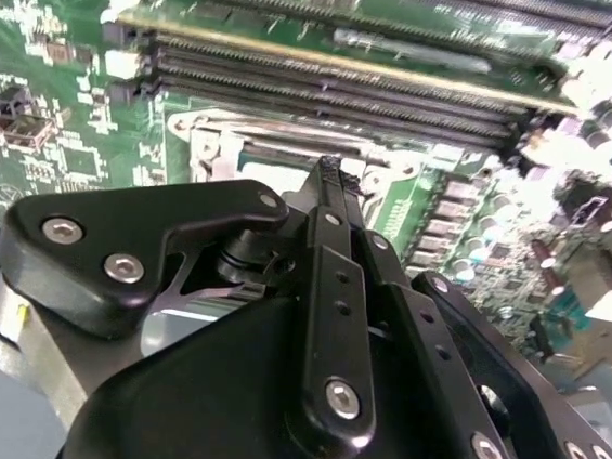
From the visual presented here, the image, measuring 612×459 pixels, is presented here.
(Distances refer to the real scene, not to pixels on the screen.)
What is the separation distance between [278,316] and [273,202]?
38 millimetres

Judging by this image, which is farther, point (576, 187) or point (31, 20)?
point (576, 187)

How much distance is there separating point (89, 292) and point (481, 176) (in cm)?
15.8

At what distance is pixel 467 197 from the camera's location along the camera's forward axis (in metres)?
0.185

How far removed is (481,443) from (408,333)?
2.4cm

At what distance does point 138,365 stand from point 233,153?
11.9 cm

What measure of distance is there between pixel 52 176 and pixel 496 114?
7.52 inches

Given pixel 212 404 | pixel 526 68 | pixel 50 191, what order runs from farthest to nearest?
1. pixel 50 191
2. pixel 526 68
3. pixel 212 404

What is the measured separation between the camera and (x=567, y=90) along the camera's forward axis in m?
0.130

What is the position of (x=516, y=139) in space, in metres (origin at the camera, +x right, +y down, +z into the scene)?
(0.075, -0.032, 0.153)

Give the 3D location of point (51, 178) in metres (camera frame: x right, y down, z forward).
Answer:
(-0.118, -0.024, 0.195)

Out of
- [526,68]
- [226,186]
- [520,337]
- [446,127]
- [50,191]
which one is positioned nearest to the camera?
[226,186]

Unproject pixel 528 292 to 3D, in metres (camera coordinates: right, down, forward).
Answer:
(0.114, 0.033, 0.224)

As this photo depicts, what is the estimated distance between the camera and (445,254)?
8.22 inches

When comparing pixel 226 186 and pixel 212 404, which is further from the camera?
pixel 226 186

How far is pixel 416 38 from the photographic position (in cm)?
14.0

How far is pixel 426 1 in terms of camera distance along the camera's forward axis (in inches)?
5.01

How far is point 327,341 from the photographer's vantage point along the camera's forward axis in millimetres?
72

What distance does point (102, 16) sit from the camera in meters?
0.143

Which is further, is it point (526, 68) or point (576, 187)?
point (576, 187)

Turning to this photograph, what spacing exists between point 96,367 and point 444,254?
174 millimetres

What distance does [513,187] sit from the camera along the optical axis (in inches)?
7.10

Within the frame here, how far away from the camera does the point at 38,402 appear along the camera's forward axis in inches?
7.84
